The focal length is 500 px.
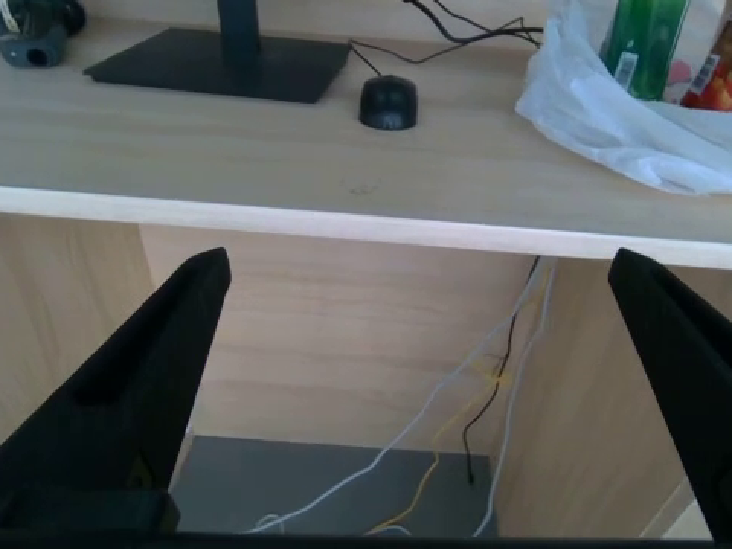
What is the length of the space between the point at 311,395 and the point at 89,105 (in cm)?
78.7

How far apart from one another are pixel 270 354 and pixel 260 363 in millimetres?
41

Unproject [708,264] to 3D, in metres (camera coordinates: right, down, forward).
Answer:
(0.221, -0.006, 0.308)

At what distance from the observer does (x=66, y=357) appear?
705 mm

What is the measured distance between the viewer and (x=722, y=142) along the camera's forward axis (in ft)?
1.019

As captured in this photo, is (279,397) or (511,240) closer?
(511,240)

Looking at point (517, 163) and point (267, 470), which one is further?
point (267, 470)

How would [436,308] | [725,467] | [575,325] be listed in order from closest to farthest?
1. [725,467]
2. [575,325]
3. [436,308]

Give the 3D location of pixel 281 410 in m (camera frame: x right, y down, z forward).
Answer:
(-0.191, 0.312, 1.132)

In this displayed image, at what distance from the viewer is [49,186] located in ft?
1.055

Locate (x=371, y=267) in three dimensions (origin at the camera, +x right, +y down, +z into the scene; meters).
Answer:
(0.011, -0.011, 0.867)

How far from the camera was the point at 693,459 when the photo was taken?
0.091 meters

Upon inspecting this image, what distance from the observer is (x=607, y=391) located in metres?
0.628

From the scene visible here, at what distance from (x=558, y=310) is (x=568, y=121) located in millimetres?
468

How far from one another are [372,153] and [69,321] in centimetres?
55.0

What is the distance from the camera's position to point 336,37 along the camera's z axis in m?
0.655

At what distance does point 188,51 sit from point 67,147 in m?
0.220

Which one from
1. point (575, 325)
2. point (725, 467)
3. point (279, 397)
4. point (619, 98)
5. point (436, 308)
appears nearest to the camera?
point (725, 467)

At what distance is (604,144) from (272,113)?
0.272 m

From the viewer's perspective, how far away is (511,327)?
0.915 m

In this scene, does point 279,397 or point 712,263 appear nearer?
point 712,263

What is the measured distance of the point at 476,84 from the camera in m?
0.514

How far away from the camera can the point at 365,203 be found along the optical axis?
0.320 metres
